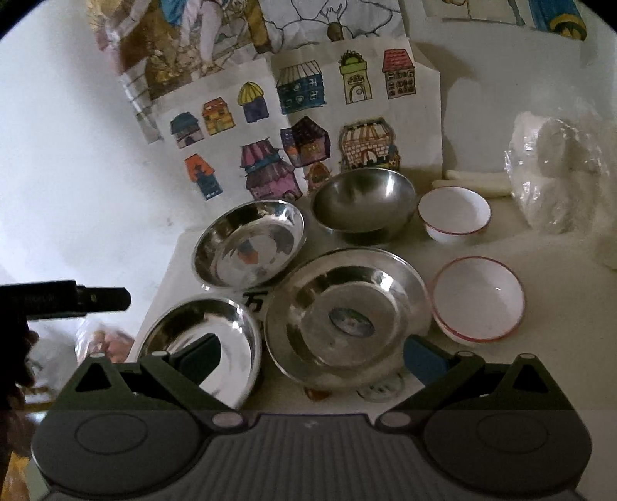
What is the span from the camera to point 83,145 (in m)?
0.345

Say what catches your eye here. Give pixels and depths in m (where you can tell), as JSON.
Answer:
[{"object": "crumpled clear plastic bag", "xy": [559, 173]}, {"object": "deep steel bowl", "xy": [364, 204], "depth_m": 0.339}, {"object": "white table", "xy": [558, 321]}]

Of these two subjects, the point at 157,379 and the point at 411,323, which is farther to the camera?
the point at 411,323

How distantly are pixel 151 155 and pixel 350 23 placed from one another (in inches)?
13.22

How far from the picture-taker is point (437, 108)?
28.6 centimetres

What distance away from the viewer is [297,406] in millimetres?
229

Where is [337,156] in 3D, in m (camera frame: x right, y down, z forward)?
(0.031, -0.144, 0.355)

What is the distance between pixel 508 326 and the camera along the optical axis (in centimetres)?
18.7

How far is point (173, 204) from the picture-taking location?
43.8cm

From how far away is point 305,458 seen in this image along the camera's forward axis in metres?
0.043

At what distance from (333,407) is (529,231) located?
0.299m

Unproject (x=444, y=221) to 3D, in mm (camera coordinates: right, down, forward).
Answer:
(155, -52, 309)

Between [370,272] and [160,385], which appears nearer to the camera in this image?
[160,385]

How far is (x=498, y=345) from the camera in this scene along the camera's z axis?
208 mm

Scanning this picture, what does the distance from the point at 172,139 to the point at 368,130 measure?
27.1 cm

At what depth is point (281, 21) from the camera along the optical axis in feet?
0.744

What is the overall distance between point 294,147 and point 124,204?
1.142ft

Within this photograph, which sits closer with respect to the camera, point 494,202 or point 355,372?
point 355,372
